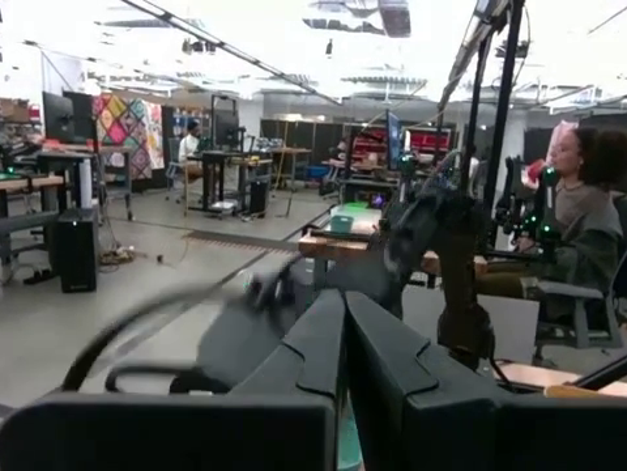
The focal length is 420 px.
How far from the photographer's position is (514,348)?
1632mm

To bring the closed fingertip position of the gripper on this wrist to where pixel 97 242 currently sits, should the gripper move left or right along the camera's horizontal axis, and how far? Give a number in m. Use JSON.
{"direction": "left", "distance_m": 1.810}

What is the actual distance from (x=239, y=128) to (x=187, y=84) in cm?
95.7

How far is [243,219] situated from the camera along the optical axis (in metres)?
6.001

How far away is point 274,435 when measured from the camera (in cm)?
3.5

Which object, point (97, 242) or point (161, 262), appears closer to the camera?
point (97, 242)

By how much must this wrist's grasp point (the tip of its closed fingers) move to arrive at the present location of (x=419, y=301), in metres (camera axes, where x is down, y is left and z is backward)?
(0.235, -0.401, -1.527)

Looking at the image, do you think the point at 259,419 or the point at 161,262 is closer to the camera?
the point at 259,419

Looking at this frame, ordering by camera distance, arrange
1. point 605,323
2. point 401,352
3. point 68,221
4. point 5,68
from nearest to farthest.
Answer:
point 401,352, point 605,323, point 68,221, point 5,68

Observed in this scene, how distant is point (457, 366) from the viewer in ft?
0.219

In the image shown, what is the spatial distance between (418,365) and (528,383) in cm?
82.4

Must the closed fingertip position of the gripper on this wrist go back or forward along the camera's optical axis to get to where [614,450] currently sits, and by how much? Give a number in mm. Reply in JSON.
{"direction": "back", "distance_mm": 73}

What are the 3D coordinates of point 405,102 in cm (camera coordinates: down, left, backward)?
(-175.3, -121.4, -561.8)

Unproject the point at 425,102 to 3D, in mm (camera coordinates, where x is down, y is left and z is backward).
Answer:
(-1734, -1458, -5559)

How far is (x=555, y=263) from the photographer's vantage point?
1.902m

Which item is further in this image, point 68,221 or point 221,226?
point 221,226

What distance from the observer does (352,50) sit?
5500 mm

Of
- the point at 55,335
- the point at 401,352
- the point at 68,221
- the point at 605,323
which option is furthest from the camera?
the point at 68,221

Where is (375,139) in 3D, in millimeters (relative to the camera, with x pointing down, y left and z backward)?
(-1070, -689, -4744)

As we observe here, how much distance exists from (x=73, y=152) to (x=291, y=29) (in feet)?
10.295

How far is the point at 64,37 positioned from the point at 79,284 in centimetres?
351.3

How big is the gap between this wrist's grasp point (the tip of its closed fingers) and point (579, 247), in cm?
210.1

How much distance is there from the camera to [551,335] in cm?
181.1

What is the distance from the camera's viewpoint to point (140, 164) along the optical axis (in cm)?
602.3

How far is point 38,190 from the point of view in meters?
3.531

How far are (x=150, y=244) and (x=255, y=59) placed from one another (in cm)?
282.0

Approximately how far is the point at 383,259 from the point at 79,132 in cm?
472.3
